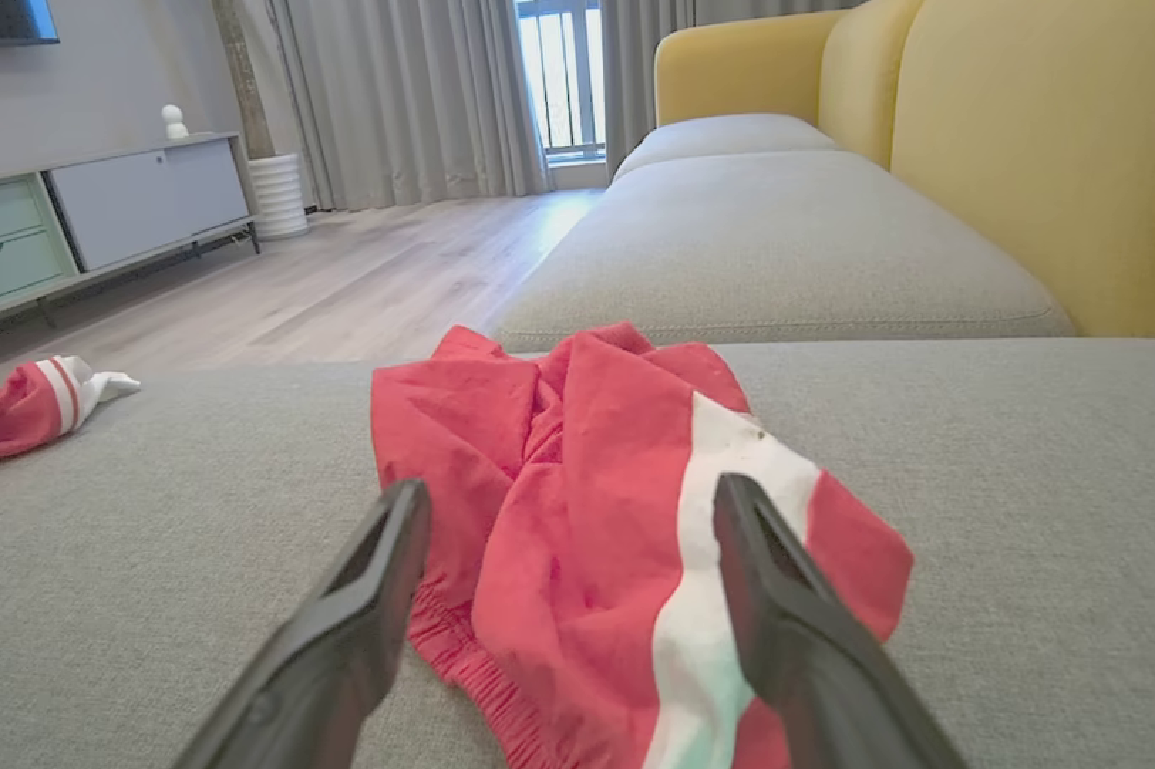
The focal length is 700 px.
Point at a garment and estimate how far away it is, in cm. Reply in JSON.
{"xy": [569, 448], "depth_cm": 23.1}
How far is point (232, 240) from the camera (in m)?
3.299
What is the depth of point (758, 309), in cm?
65.0
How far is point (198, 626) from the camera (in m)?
0.269
